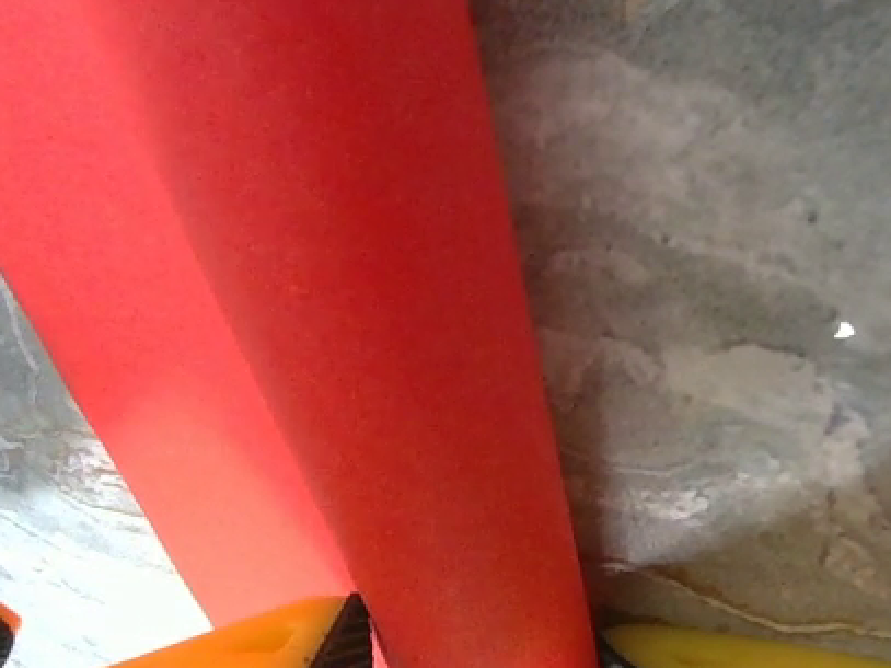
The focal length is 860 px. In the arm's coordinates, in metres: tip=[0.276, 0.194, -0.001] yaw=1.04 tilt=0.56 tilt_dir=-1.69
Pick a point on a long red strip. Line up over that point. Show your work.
Long red strip: pixel (156, 7)
Spot straight below the gripper: (503, 626)
Offset right in the image ≈ -0.009 m
Offset up in the image ≈ 0.071 m
Image right, in the arm's axes = (cos(yaw), sin(yaw)) = (cos(1.04), sin(1.04)) = (0.506, 0.862)
Image up, in the arm's axes = (-sin(yaw), cos(yaw)) = (-0.862, 0.506)
Move = offset right × image right + offset up × image up = -0.009 × (0.506, 0.862) + 0.071 × (-0.862, 0.506) = (-0.066, 0.028) m
New position = tip + move = (0.276, 0.194) + (-0.066, 0.028) = (0.210, 0.222) m
Distance to move = √((-0.066)² + 0.028²) = 0.072 m
Lined up already (within 0.02 m)? 0.072 ≥ 0.02, so no
